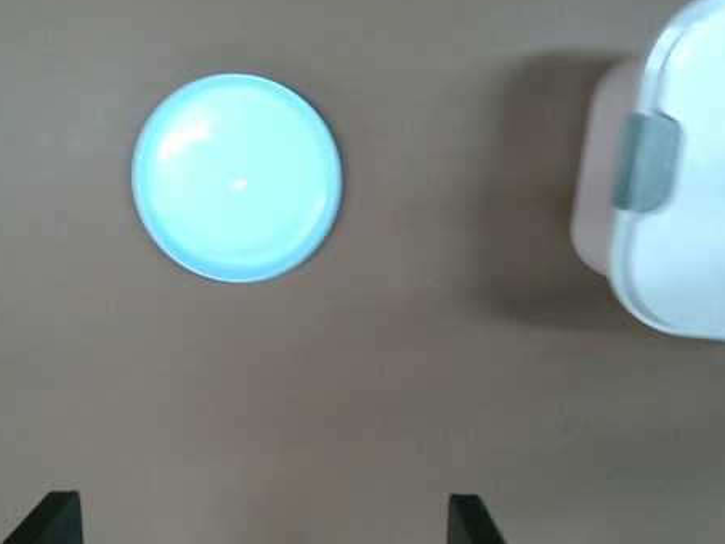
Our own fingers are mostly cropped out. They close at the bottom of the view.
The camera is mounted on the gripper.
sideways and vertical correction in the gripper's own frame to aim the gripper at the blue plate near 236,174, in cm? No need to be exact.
left: 5 centimetres and up: 14 centimetres
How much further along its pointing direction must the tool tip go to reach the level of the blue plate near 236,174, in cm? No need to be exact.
42 centimetres
